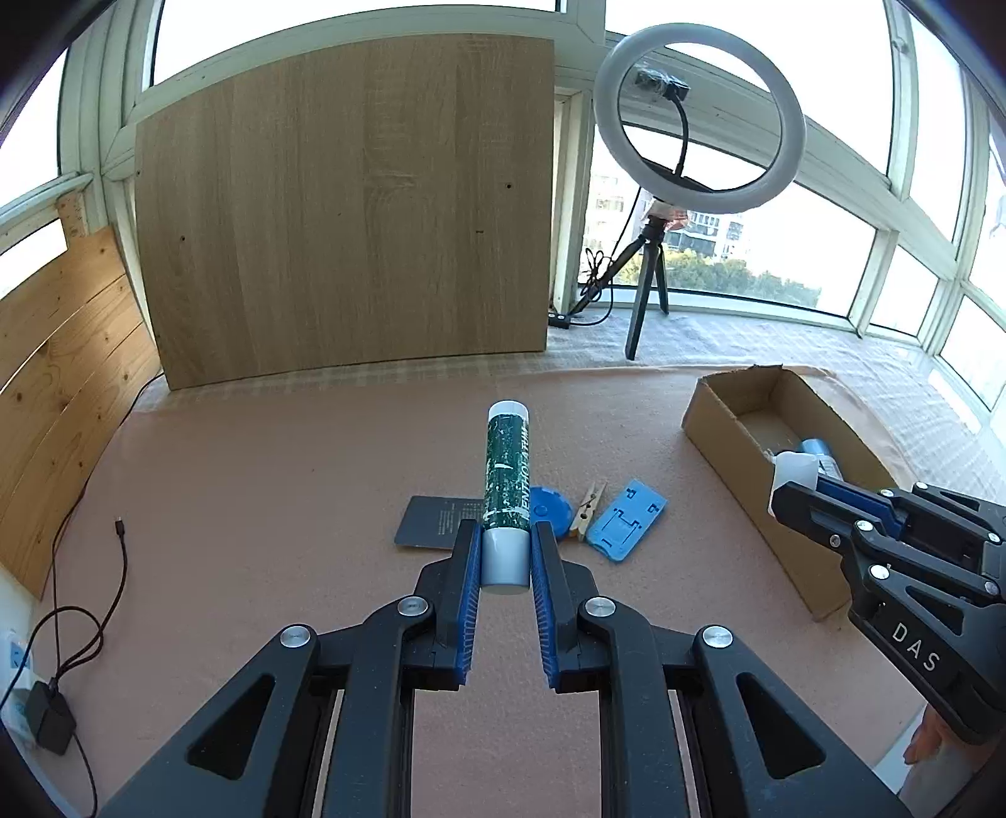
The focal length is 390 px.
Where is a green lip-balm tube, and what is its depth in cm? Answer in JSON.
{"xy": [507, 466], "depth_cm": 13.1}
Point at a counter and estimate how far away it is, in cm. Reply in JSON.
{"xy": [252, 504], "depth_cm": 29.3}
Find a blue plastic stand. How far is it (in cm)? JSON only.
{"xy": [626, 520], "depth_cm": 29.8}
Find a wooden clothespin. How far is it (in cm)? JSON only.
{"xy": [588, 504], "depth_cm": 30.3}
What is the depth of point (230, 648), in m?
0.20
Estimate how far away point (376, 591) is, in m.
0.25
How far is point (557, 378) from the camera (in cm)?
44.6
